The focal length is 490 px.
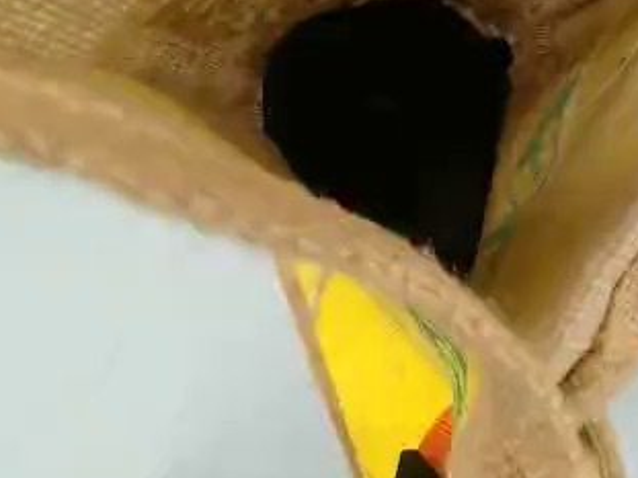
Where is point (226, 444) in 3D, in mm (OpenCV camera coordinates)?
(-151, 328, 813)

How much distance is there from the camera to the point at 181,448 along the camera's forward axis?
826 mm

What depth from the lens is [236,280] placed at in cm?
81.5

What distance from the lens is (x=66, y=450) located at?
855 millimetres

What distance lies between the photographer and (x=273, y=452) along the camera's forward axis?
0.799 m

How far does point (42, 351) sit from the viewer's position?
86.4 cm

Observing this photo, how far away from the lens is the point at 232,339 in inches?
32.03

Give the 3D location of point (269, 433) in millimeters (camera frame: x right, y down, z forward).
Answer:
(-85, 312, 801)

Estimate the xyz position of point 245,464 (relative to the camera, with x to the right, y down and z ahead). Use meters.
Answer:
(-0.126, 0.364, 0.807)

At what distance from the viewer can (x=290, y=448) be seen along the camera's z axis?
0.795 meters

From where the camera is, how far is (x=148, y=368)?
2.744ft

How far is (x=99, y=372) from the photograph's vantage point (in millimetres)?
849

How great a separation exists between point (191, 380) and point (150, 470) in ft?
0.546
